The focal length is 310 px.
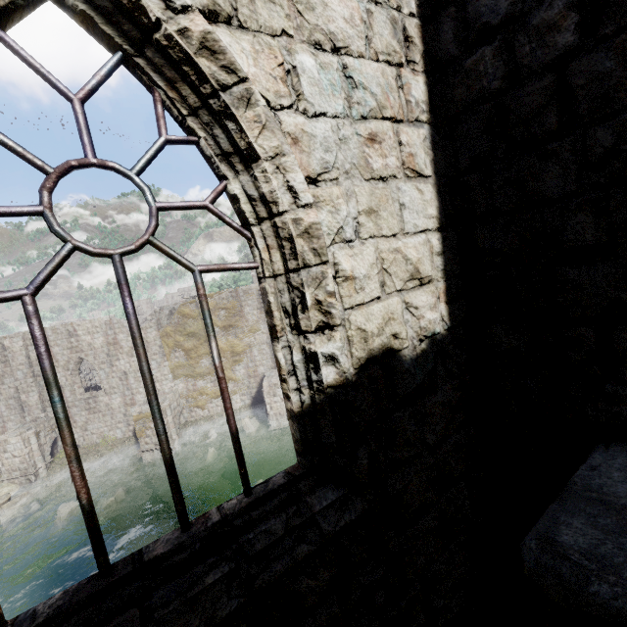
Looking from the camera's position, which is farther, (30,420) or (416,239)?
(30,420)

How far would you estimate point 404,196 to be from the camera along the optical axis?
7.77ft

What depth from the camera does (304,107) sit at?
191 centimetres

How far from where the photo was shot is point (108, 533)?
16500 mm

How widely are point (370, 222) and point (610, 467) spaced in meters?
2.11

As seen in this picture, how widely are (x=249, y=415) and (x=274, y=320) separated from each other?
24076 mm

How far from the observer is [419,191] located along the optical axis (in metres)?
2.47

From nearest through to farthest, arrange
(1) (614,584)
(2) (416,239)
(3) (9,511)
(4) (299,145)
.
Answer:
(1) (614,584) → (4) (299,145) → (2) (416,239) → (3) (9,511)

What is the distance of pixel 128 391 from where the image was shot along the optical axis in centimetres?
2503

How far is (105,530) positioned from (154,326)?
42.9 ft

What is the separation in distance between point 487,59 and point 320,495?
10.6 ft

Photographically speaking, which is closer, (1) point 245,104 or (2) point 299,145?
(1) point 245,104

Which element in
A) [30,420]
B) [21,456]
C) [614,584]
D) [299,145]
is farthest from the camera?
[30,420]

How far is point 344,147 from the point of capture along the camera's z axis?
6.79ft

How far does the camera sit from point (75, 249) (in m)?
1.46

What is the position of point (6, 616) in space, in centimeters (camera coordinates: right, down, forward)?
(-1298, 1282, 1325)

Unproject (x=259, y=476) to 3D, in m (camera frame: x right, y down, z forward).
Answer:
(-3.02, 9.06, 17.41)

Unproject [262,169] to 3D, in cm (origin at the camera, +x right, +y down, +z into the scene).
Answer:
(-29, -80, 175)

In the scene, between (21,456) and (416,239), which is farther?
(21,456)

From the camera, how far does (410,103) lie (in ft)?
8.01

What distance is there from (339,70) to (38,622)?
3.28 meters

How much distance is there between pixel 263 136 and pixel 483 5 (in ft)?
6.58

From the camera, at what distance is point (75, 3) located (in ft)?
4.75
